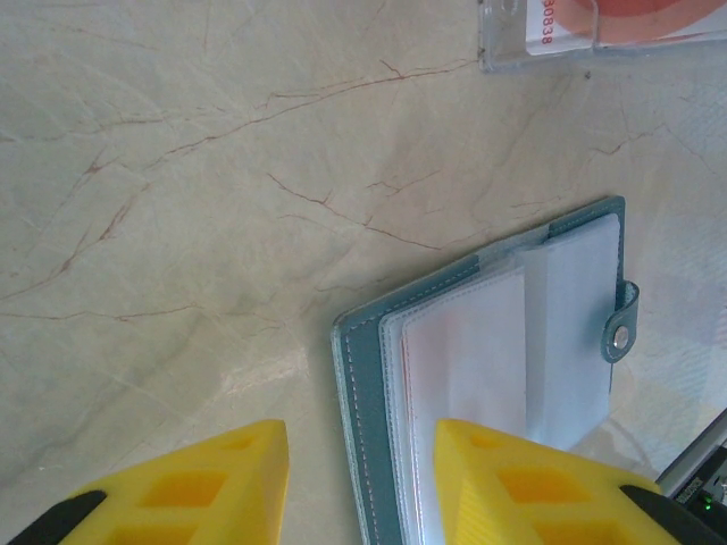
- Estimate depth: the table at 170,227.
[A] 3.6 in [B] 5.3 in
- [A] 3.6 in
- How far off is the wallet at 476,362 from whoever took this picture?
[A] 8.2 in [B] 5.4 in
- [B] 5.4 in
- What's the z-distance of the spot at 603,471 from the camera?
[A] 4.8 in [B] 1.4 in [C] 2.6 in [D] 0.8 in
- [C] 2.6 in
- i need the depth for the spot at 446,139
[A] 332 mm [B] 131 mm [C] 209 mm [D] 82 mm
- [B] 131 mm
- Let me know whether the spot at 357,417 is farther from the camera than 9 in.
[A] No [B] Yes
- [A] No
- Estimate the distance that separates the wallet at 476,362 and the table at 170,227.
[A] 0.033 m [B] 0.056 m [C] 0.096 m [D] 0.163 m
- [C] 0.096 m
